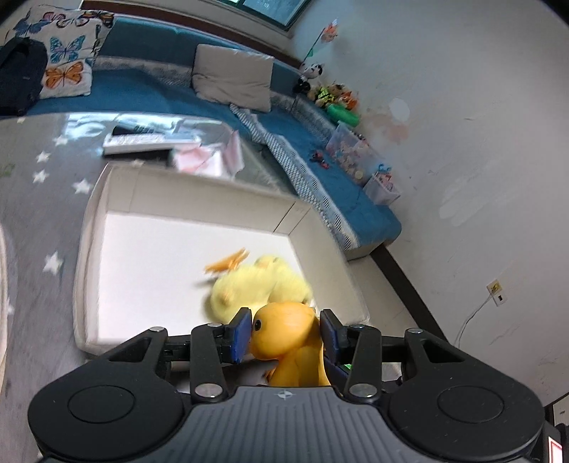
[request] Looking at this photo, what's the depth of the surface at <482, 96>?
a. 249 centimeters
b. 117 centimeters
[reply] b
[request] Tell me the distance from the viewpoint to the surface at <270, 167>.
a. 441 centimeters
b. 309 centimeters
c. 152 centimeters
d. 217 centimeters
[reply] c
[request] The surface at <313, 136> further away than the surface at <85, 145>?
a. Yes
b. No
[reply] a
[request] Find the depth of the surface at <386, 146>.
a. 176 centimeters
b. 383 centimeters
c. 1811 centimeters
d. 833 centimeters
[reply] a
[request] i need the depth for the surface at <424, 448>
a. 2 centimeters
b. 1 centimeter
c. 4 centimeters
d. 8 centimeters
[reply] c
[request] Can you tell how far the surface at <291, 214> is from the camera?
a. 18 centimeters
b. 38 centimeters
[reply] b
